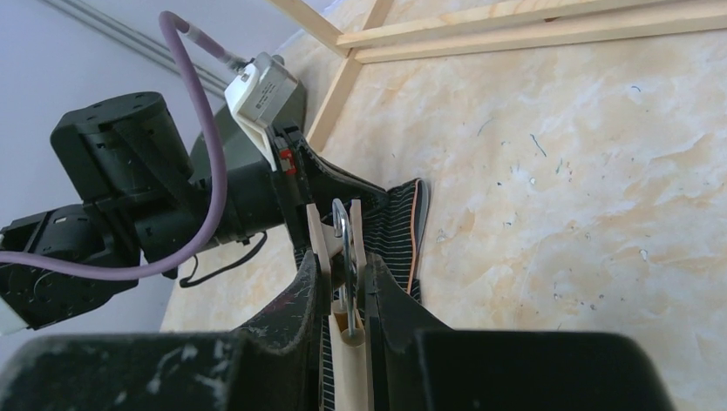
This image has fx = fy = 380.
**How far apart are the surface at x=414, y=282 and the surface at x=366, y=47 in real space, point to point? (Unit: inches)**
12.1 in

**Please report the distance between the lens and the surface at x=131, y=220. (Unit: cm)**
26.2 cm

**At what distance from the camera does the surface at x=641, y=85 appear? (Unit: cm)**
23.7 cm

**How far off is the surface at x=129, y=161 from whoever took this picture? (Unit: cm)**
24.1 cm

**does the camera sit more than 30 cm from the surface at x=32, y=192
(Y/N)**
Y

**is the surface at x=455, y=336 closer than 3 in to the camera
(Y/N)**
Y

